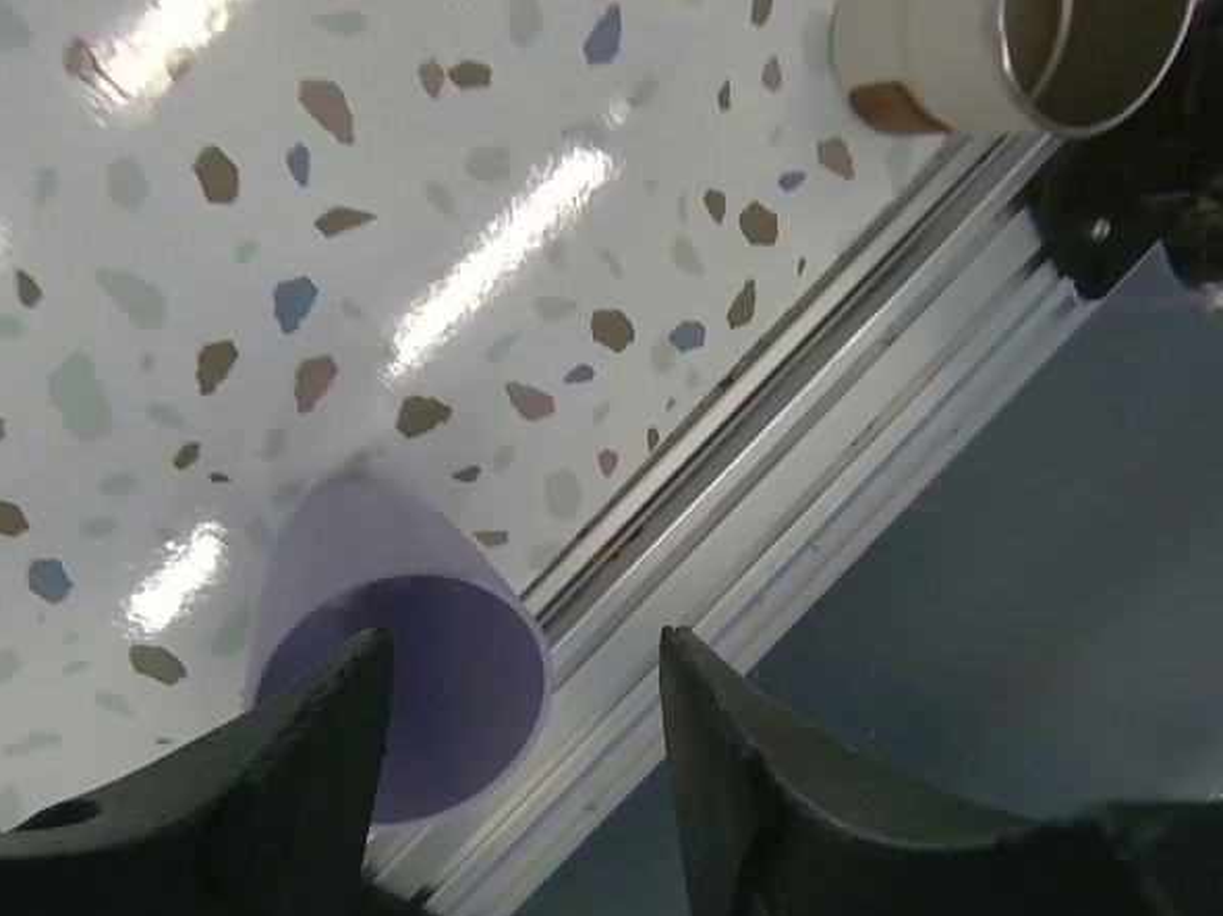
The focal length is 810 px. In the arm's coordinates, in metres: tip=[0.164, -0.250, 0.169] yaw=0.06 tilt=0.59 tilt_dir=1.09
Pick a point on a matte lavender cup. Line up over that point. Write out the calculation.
Matte lavender cup: pixel (363, 558)
Where the gripper would land: (399, 430)
Error right in the picture ~ -0.023 m
Error up in the picture ~ -0.008 m
Picture right, in the arm's axes = (cos(yaw), sin(yaw)) = (cos(0.06), sin(0.06)) = (0.998, 0.060)
Picture up, in the arm's axes = (-sin(yaw), cos(yaw)) = (-0.060, 0.998)
Move = error right * picture right + error up * picture up = -0.023 * (0.998, 0.060) + (-0.008) * (-0.060, 0.998) = (-0.022, -0.009) m
Goal = tip + move = (0.164, -0.250) + (-0.022, -0.009) = (0.142, -0.259) m
Distance to move = sqrt((-0.022)**2 + (-0.009)**2) = 0.024 m
Lined up before the move (within 0.02 m)? 0.024 >= 0.02, so no
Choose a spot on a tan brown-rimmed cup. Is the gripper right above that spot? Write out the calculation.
Tan brown-rimmed cup: pixel (925, 65)
Where the gripper would land: (399, 430)
Error right in the picture ~ 0.166 m
Error up in the picture ~ 0.120 m
Picture right, in the arm's axes = (cos(yaw), sin(yaw)) = (cos(0.06), sin(0.06)) = (0.998, 0.060)
Picture up, in the arm's axes = (-sin(yaw), cos(yaw)) = (-0.060, 0.998)
Move = error right * picture right + error up * picture up = 0.166 * (0.998, 0.060) + 0.120 * (-0.060, 0.998) = (0.158, 0.130) m
Goal = tip + move = (0.164, -0.250) + (0.158, 0.130) = (0.322, -0.120) m
Distance to move = sqrt(0.158**2 + 0.130**2) = 0.205 m
Lined up (within 0.02 m)? 0.205 >= 0.02, so no
